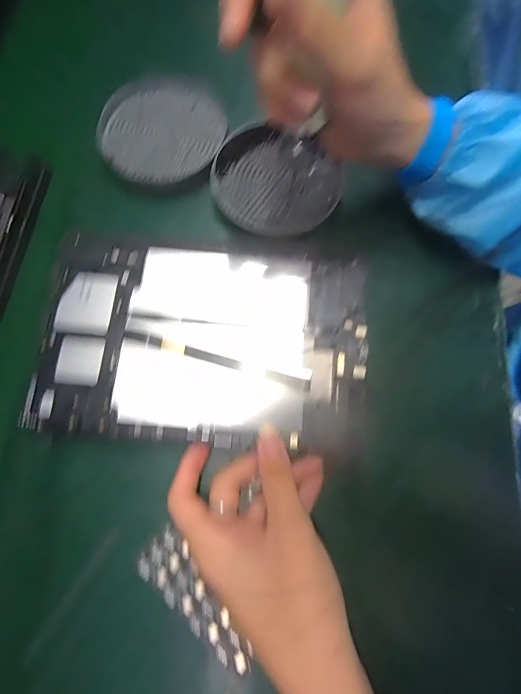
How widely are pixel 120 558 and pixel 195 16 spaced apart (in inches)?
26.94

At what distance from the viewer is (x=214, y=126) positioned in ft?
1.14

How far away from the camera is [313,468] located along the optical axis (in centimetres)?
25.4

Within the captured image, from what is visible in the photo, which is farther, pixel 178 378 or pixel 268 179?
pixel 268 179

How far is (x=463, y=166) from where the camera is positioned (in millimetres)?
250

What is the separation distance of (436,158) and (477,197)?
0.137 feet

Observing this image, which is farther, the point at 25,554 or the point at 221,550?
the point at 25,554

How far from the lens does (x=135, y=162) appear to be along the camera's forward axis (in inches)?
12.67

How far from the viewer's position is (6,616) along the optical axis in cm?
33.0

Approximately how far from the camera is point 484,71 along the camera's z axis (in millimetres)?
595

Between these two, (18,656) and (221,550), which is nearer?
(221,550)

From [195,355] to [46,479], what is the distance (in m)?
0.33

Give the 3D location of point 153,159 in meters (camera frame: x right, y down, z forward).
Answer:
(-0.097, -0.169, 0.323)

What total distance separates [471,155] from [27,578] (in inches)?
21.47

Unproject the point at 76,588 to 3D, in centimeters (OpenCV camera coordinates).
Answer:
(-19.5, 25.7, 38.0)

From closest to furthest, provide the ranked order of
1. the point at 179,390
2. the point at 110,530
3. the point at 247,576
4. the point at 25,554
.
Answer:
the point at 247,576
the point at 179,390
the point at 25,554
the point at 110,530

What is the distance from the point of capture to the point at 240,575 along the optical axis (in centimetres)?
19.2

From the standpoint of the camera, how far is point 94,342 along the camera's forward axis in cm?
27.0

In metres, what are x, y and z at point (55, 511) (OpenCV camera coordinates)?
(-0.247, 0.199, 0.433)

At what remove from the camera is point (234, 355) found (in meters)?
0.27

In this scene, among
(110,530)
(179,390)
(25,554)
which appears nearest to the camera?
(179,390)

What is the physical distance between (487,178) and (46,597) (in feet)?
1.76
